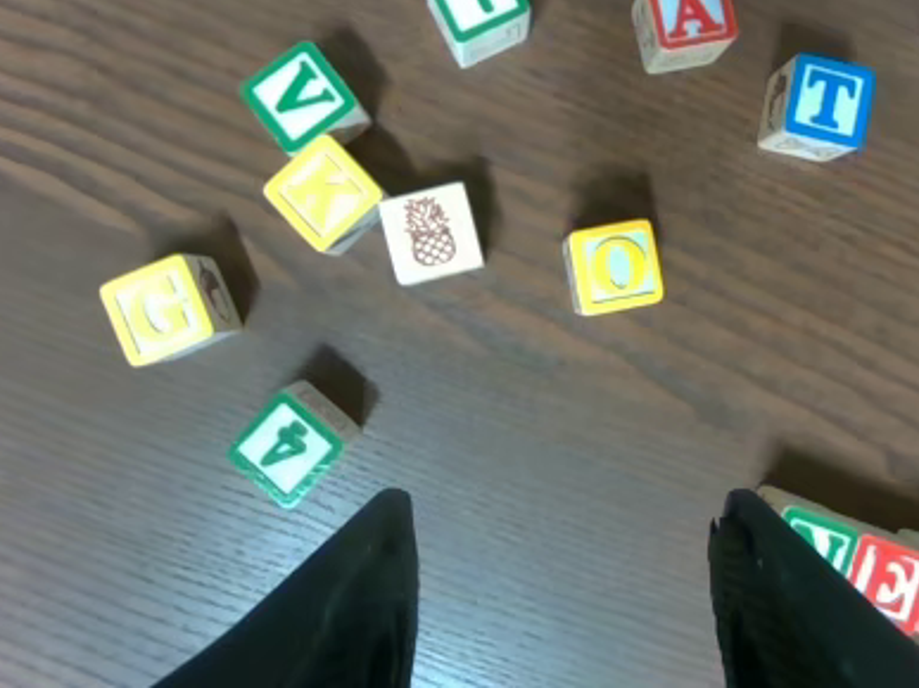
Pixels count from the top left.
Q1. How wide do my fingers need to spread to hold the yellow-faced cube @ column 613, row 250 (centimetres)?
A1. around 3 cm

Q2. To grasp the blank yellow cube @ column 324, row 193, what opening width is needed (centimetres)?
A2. around 3 cm

